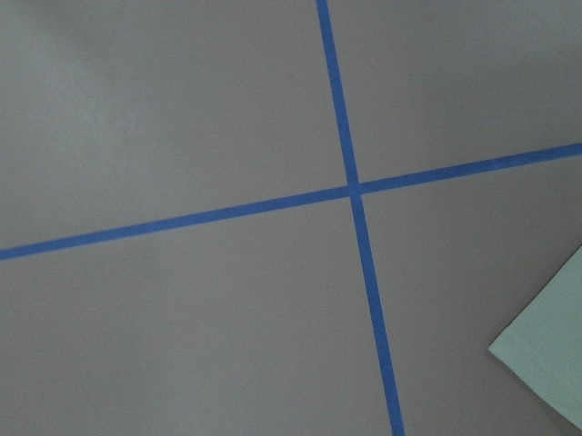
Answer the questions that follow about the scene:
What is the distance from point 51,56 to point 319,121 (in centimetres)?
27.8

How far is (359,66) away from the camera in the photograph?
37.7 centimetres

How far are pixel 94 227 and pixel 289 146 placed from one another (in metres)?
0.196

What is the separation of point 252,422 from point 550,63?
1.293 ft

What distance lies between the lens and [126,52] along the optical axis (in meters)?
0.409

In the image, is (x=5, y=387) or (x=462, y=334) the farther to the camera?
(x=5, y=387)

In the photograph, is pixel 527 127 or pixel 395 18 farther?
pixel 395 18

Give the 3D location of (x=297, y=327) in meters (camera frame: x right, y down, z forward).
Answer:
(0.005, 0.091, 0.358)

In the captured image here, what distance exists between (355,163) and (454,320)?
0.153 meters

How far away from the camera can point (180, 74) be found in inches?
15.70

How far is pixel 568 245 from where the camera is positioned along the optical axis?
0.338 metres

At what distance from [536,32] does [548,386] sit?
0.293 m

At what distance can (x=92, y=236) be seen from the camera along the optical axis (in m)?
0.391

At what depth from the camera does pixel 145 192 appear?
39.0 centimetres

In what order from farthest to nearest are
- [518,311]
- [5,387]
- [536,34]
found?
1. [5,387]
2. [536,34]
3. [518,311]

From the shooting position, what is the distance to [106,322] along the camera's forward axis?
0.380m

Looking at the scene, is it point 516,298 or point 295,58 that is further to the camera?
point 295,58

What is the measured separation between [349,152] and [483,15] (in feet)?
0.547

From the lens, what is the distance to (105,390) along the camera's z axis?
0.373 meters

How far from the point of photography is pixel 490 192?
1.149 feet

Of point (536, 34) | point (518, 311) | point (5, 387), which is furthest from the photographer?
point (5, 387)

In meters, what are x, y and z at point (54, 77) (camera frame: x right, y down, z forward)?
(-0.234, -0.141, 0.416)

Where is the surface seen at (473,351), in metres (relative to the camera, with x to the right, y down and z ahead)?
(0.145, 0.105, 0.338)
